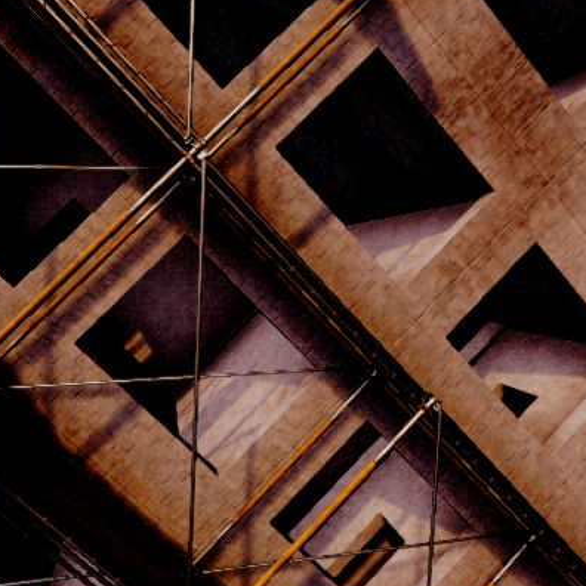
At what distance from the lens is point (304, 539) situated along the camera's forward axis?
5.53 meters

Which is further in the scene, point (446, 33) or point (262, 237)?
point (446, 33)

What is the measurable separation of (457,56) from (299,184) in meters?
3.21

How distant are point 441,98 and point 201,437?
25.8 ft

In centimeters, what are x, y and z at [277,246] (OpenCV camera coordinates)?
(-22, -57, 579)

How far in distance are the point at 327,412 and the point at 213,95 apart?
499cm

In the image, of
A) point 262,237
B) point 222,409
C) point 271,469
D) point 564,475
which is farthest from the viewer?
point 222,409

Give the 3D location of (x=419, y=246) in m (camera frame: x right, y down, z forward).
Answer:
(2.42, -0.92, 9.63)

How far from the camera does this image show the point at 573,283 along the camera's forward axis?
8.44 m

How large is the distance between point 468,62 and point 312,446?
639 centimetres

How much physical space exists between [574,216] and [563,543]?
4.99 metres

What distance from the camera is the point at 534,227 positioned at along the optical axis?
26.8ft

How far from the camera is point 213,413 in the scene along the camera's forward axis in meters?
10.7

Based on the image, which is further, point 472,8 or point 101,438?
point 472,8

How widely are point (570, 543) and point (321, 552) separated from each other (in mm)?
4998

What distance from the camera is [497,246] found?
8.01 m

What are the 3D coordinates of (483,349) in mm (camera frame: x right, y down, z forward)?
(4716, 1435, 12597)

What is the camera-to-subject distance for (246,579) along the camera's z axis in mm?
7225

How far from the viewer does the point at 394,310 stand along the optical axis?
7.60 m

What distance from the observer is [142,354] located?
14267 mm

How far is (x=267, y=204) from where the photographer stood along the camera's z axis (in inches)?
273

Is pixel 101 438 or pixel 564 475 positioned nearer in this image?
pixel 101 438

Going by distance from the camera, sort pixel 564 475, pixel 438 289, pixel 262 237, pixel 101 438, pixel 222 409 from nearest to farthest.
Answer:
pixel 262 237
pixel 101 438
pixel 438 289
pixel 564 475
pixel 222 409
